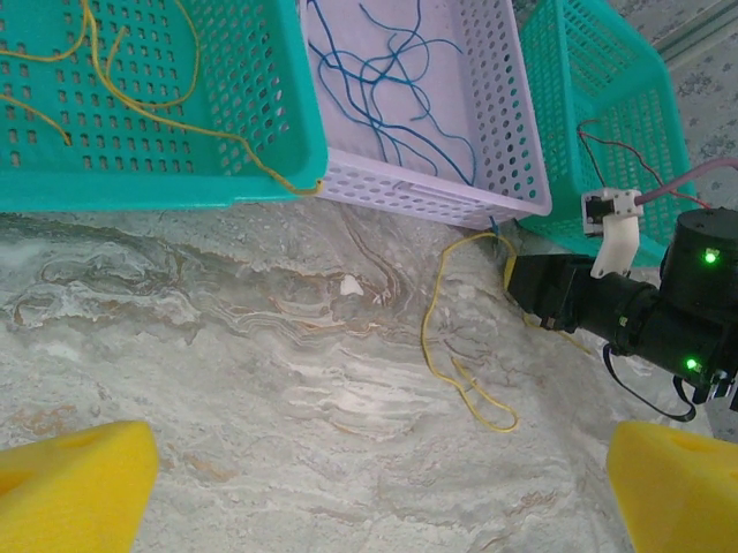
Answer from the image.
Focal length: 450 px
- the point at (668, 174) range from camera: 606 mm
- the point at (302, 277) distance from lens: 352 mm
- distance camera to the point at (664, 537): 77 mm
